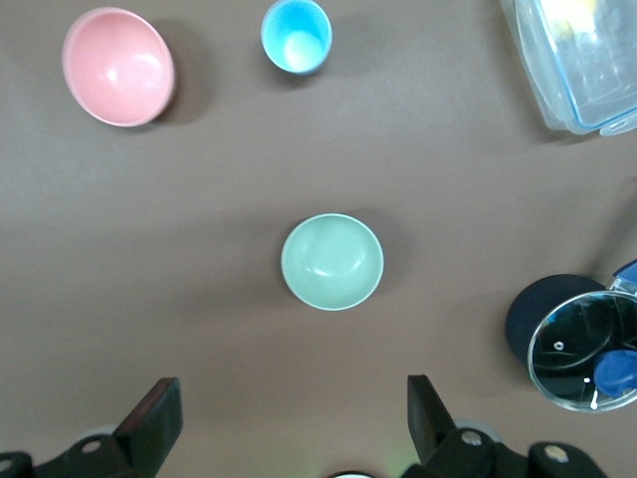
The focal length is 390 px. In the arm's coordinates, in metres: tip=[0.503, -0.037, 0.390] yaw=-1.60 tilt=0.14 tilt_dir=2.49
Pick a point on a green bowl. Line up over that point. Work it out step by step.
Green bowl: at (332, 261)
Spot straight below the gripper: (333, 219)
Error right in the picture ~ -0.001 m
Error up in the picture ~ -0.064 m
Picture right, in the arm's axes = (cos(yaw), sin(yaw)) = (cos(-1.60), sin(-1.60)) = (-0.029, -1.000)
Picture up, in the arm's axes = (-sin(yaw), cos(yaw)) = (1.000, -0.029)
Move = error right * picture right + error up * picture up = -0.001 * (-0.029, -1.000) + (-0.064) * (1.000, -0.029) = (-0.064, 0.003) m
Goal = tip + move = (0.503, -0.037) + (-0.064, 0.003) = (0.439, -0.034) m
Length of the move = sqrt((-0.064)**2 + 0.003**2) = 0.064 m
Lined up before the move (within 0.02 m)? 0.064 >= 0.02, so no
